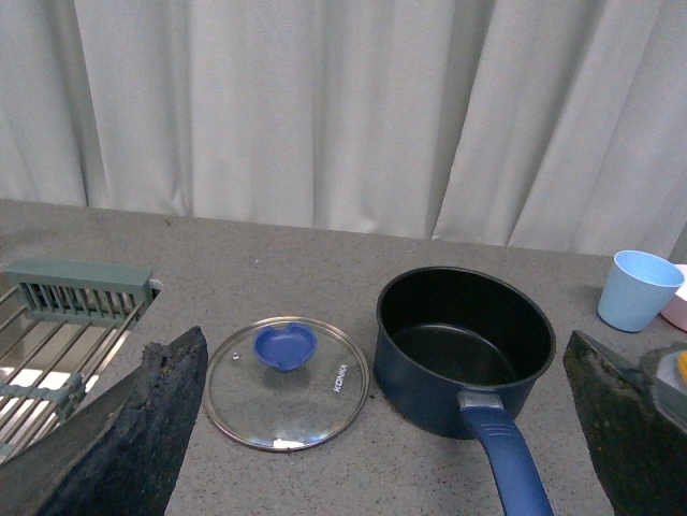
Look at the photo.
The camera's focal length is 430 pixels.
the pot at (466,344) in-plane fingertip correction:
right by 13.5 centimeters, down by 26.5 centimeters
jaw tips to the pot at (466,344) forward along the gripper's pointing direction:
31.0 centimeters
